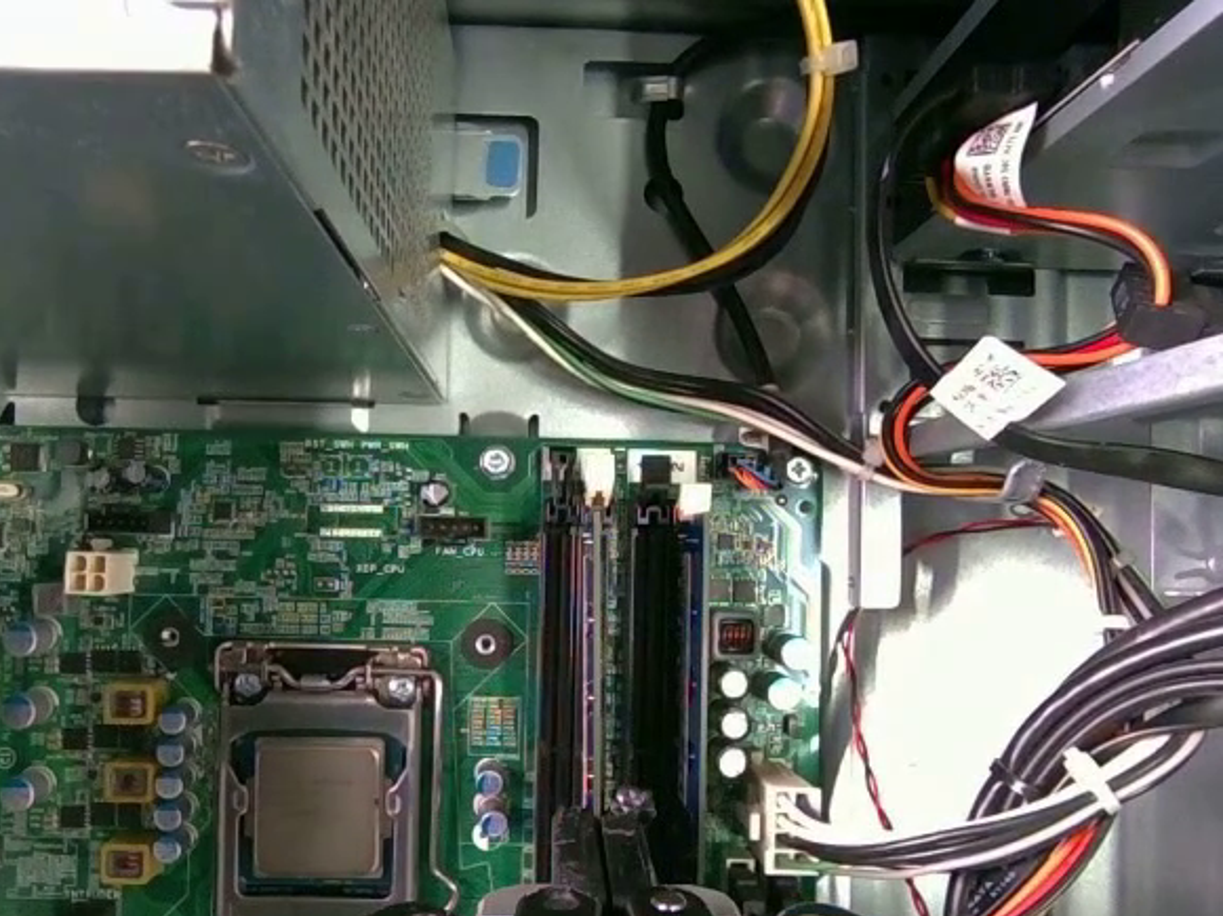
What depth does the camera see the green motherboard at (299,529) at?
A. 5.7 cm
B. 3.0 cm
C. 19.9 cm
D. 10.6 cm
C. 19.9 cm

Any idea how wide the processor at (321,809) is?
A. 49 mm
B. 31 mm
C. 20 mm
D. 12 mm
B. 31 mm

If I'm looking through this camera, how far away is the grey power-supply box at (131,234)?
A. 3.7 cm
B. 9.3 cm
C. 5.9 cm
B. 9.3 cm

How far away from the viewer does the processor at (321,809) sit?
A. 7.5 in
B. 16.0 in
A. 7.5 in

